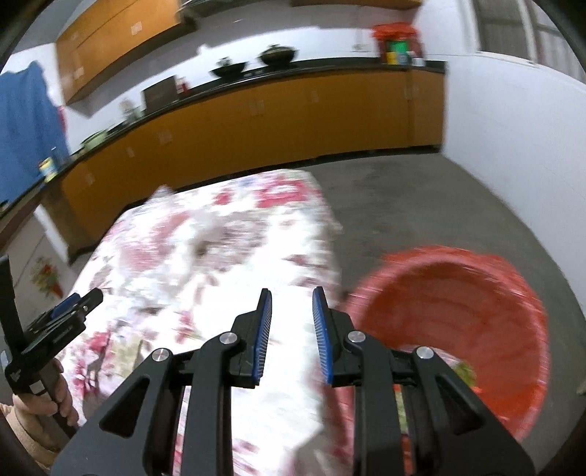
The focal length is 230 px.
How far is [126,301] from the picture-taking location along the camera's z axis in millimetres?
288

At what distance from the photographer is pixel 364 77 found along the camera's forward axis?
127.0 centimetres

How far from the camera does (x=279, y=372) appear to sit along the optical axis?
7.34 inches

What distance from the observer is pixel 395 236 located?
1.01 m

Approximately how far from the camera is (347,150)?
166.6cm

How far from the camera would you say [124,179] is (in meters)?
1.63

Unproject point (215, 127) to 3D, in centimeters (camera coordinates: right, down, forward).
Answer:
(-57.6, -82.4, 148.1)

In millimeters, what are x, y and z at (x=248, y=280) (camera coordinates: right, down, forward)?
(-58, 55, 287)

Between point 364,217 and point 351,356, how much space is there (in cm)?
115.4

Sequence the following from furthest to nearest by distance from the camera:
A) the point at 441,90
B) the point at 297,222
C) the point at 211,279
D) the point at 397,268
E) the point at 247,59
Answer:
the point at 247,59 > the point at 441,90 > the point at 297,222 > the point at 211,279 > the point at 397,268

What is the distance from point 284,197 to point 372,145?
1527mm

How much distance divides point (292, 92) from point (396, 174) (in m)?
0.94

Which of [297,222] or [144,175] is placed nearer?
[297,222]

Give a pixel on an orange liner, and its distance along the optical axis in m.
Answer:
[472,330], 0.253 m

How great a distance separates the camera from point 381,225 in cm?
108.8

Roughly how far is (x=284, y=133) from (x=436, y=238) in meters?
1.25

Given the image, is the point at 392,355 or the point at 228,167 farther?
the point at 228,167

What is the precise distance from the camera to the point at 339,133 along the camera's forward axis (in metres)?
1.57
